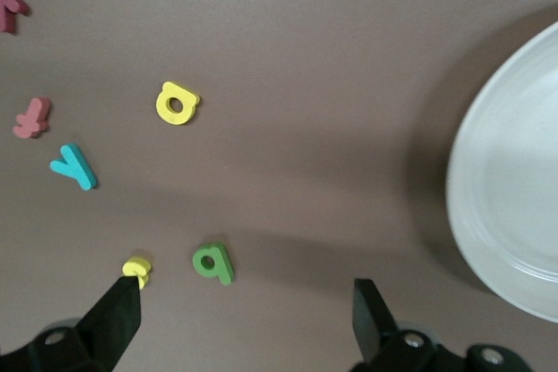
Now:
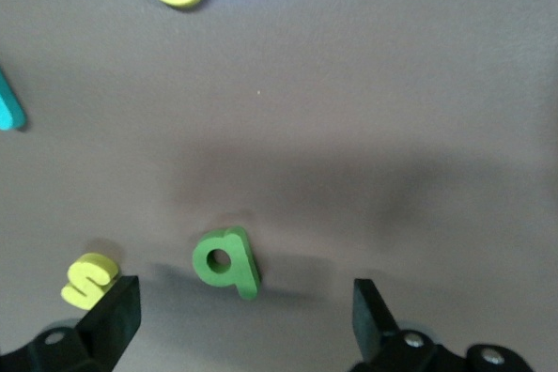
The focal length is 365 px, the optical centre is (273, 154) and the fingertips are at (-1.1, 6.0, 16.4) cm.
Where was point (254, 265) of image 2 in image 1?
[230, 264]
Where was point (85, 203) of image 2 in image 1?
[131, 228]
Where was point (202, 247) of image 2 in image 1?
[197, 254]
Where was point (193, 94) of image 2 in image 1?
[188, 168]
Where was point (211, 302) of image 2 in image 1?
[205, 286]
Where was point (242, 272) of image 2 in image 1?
[222, 269]
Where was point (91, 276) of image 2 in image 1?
[136, 270]
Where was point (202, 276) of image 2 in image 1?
[198, 271]
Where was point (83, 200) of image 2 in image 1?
[129, 226]
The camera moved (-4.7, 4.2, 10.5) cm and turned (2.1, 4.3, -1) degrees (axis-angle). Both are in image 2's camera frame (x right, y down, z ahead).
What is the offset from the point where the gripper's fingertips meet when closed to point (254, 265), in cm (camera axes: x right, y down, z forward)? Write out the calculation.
In image 1: (230, 264)
Lens distortion: small
Without the rotation = (230, 264) rotated by (-2.1, -4.3, 1) degrees = (199, 279)
Shift in x = 199 − 254 = -55 px
Pixels from centre = 199 − 273 = -74 px
Depth = (focal length × move right − pixels from centre × move ahead) / shift = (365 × (-4.7) − (-74) × 10.5) / (-55) = (-1715.5 − (-777)) / (-55) = -938.5 / (-55) = 17.1 cm
Right of the camera = (x − centre x) × depth / focal length = (254 − 273) × 17.1 / 365 = -0.9 cm
Down from the camera = (y − centre y) × depth / focal length = (265 − 154) × 17.1 / 365 = 5.2 cm
Offset = (right, down, depth) − fingertips = (-0.9, 5.2, 17.1) − (-1.1, 6.0, 16.4) = (0.2, -0.8, 0.7) cm
If I closed now, would that point be between the fingertips? maybe
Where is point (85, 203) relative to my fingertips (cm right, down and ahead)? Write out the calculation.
In image 1: (131, 228)
Lens distortion: small
Without the rotation = (131, 228) rotated by (-2.1, -4.3, 1) degrees = (96, 242)
Shift in y = 242 − 203 = 39 px
Pixels from centre = 242 − 154 = 88 px
Depth = (focal length × move down − pixels from centre × move ahead) / shift = (365 × 4.2 − 88 × 10.5) / 39 = (1533 − 924) / 39 = 609 / 39 = 15.6 cm
Right of the camera = (x − centre x) × depth / focal length = (85 − 273) × 15.6 / 365 = -8.0 cm
Down from the camera = (y − centre y) × depth / focal length = (203 − 154) × 15.6 / 365 = 2.1 cm
Offset = (right, down, depth) − fingertips = (-8.0, 2.1, 15.6) − (-1.1, 6.0, 16.4) = (-6.9, -3.9, -0.8) cm
If I closed now, would that point be between the fingertips? no
